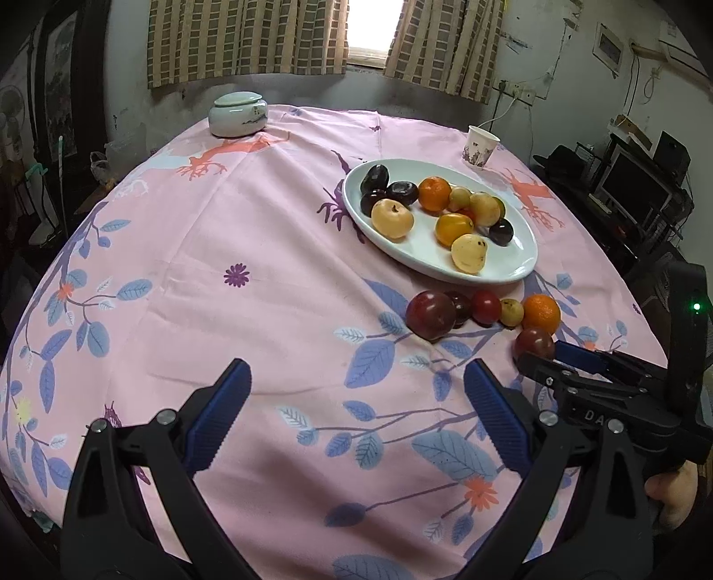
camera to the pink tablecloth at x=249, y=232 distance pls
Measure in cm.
27.7 centimetres
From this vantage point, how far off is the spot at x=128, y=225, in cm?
25.2 centimetres
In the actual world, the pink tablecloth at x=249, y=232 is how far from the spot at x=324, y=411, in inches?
7.9 inches
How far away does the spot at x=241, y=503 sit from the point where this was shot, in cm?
11.3 centimetres
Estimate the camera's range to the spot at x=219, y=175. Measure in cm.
35.5 centimetres
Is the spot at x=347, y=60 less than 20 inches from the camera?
Nope
